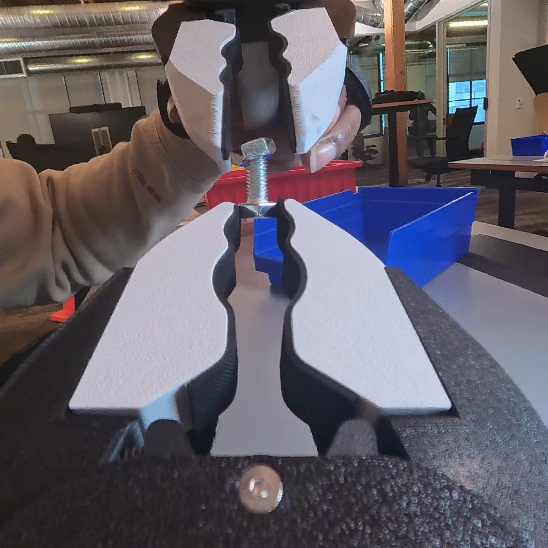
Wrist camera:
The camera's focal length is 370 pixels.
distance from camera to the point at 213,344 (centimeters) ... 7.6
distance from camera to the point at 220,62 (centimeters) ... 13.0
distance from camera to the point at 273,115 (centimeters) ... 19.6
distance from camera to the point at 31,245 (centimeters) ... 32.9
